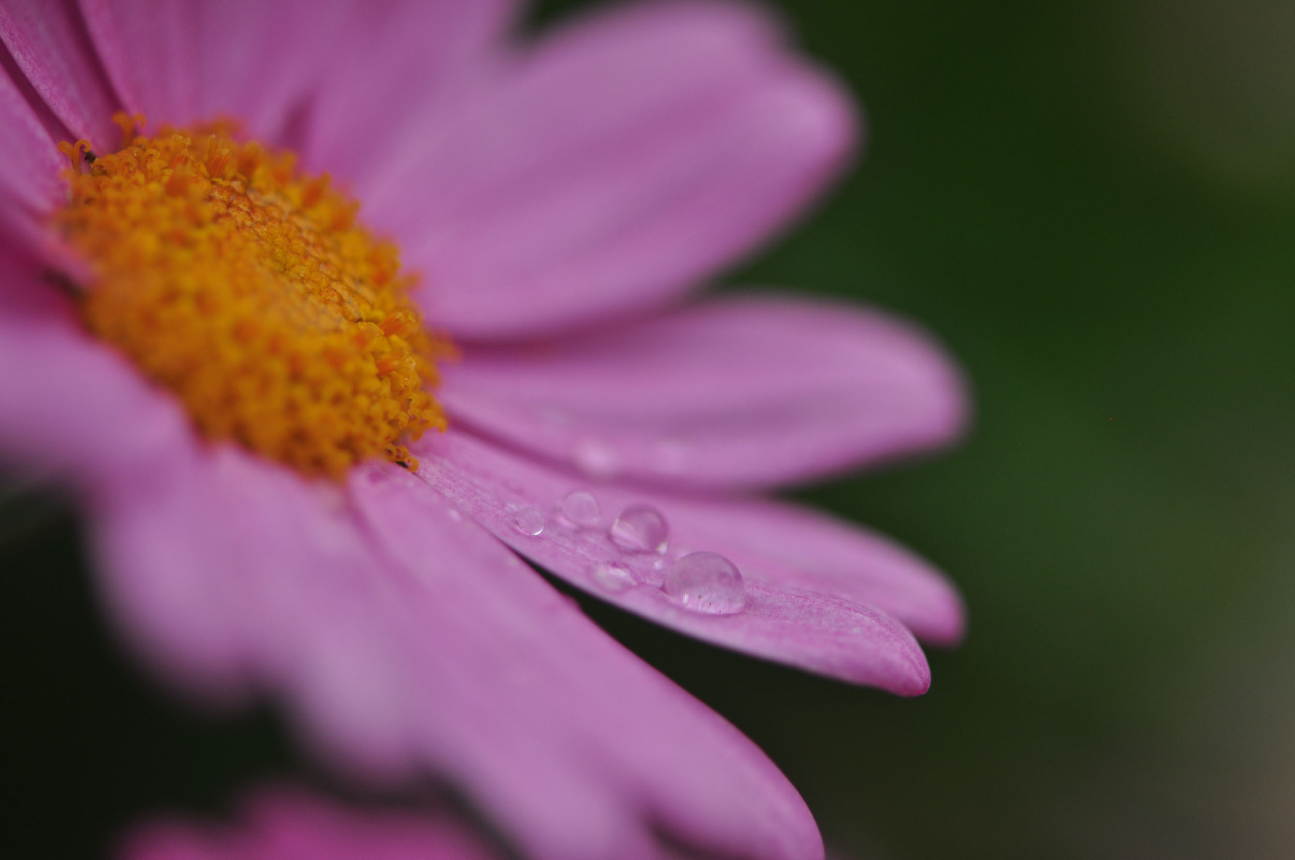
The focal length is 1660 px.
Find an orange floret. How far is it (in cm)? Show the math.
Position in the image: (253, 296)
Opposite edges: (66, 144), (416, 435)
Apparent size = sqrt((416 - 66)^2 + (435 - 144)^2) = 455 px
Real size ≈ 1.4 cm
Depth = focal length * real size / apparent size = 1660 * 1.4 / 455 = 5.1 cm
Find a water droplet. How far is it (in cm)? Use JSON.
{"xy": [706, 584], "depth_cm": 5.0}
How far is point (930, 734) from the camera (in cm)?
7.3
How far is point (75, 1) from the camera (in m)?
0.05
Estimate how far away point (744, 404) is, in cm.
6.6
